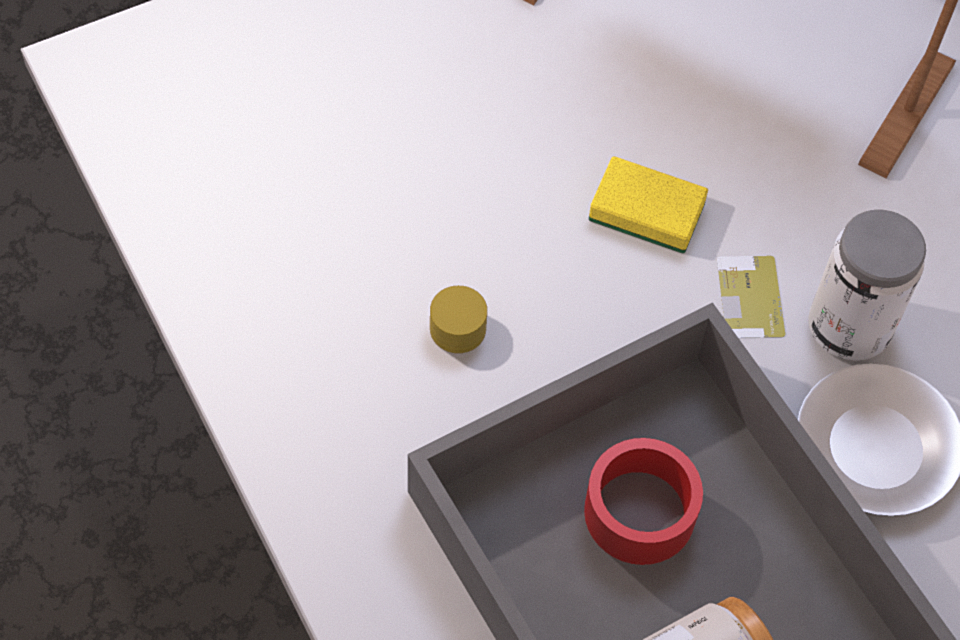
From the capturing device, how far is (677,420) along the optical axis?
159.5 cm

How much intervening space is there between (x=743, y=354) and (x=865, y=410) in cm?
13.9

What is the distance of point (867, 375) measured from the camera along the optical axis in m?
1.607

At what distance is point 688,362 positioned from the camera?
1.624 metres

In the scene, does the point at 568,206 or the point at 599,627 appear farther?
the point at 568,206

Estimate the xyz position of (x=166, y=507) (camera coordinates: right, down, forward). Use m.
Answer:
(-0.432, 0.258, 2.508)

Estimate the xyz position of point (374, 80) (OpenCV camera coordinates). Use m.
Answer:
(-0.103, -0.233, 1.771)

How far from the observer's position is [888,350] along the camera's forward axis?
1.640 metres

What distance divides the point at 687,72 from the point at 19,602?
121.4 centimetres

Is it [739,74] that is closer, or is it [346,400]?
[346,400]

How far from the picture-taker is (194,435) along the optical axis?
8.409ft

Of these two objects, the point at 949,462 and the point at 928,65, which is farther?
the point at 928,65

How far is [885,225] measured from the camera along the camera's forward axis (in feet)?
5.045

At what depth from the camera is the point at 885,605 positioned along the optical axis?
149.1 cm

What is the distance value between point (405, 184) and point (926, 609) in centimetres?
61.7

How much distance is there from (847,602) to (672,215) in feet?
1.274

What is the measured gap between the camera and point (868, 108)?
1.773 meters
